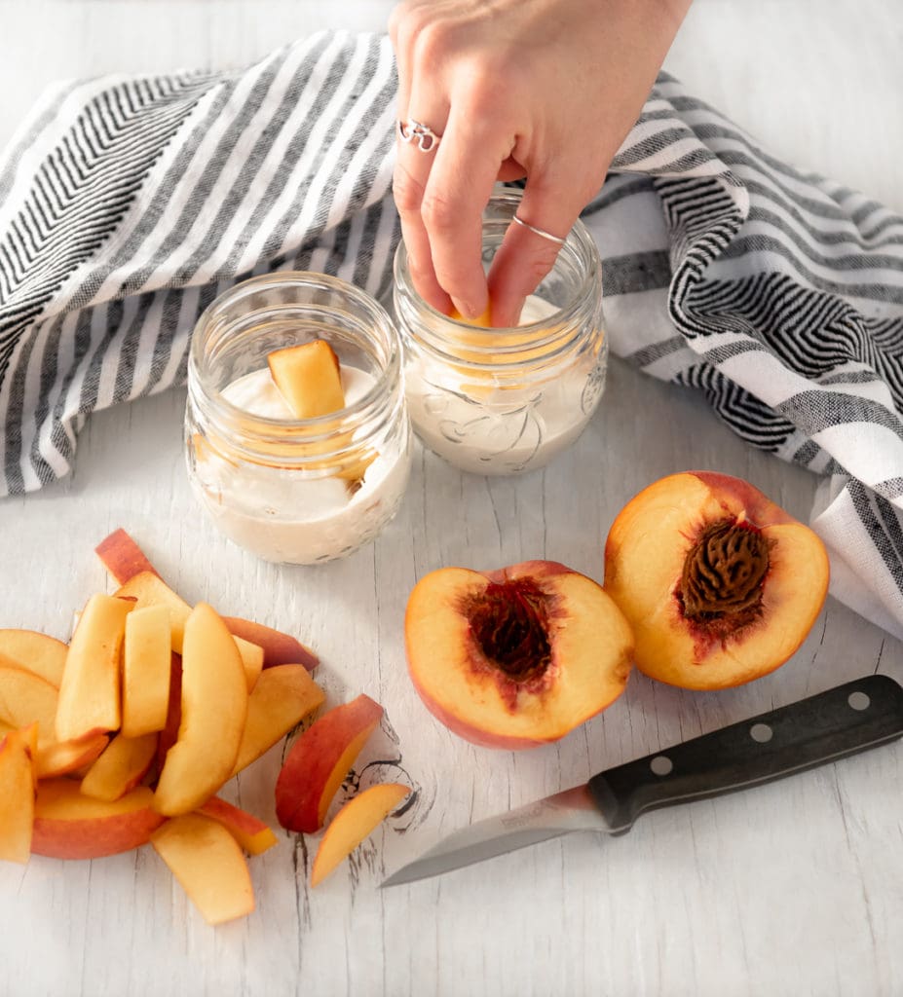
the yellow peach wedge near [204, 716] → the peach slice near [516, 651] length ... 10.4 cm
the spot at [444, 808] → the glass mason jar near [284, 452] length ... 12.9 cm
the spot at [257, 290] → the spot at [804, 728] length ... 24.1 cm
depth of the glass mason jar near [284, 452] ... 60.4 cm
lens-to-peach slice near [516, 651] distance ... 60.0 cm
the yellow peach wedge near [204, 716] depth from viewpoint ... 57.4 cm
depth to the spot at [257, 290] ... 64.5 cm
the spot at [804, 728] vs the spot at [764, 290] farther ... the spot at [764, 290]
